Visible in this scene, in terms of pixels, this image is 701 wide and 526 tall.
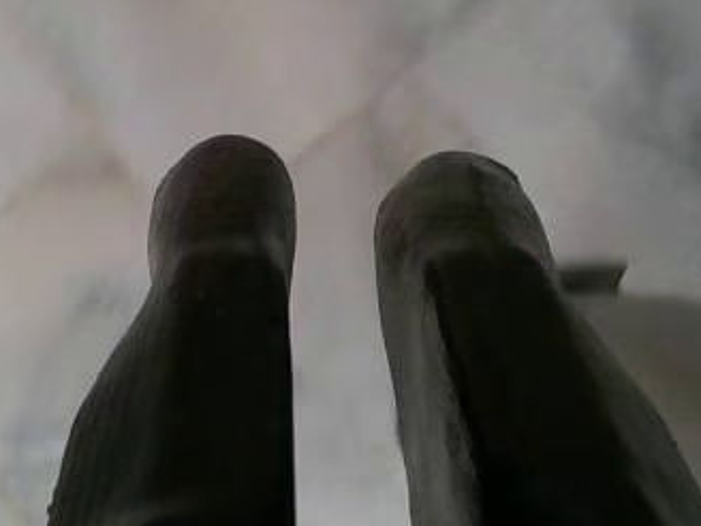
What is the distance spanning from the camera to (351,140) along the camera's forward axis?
24.77 inches

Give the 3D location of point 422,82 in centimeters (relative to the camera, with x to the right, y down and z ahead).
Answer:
(5.1, -13.2, 62.3)

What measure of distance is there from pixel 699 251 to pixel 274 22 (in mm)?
350

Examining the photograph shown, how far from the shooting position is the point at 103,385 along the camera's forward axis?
3.48 inches

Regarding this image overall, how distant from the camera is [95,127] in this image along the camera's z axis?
62.7 cm

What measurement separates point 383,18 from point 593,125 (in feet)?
0.557

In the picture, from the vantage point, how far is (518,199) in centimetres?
9.8

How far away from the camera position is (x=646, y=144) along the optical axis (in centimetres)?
63.1

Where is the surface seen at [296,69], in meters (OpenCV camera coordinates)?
(-0.041, -0.143, 0.621)

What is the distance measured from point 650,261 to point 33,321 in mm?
464

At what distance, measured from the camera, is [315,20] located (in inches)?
24.23

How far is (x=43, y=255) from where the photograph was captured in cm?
64.3

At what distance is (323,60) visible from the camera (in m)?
0.620

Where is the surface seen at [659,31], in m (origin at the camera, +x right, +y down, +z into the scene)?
(0.220, -0.167, 0.619)

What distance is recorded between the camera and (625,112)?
2.058ft

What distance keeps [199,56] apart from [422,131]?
174mm

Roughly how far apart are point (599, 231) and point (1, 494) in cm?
50.3

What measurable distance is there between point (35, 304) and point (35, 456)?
12.2 centimetres
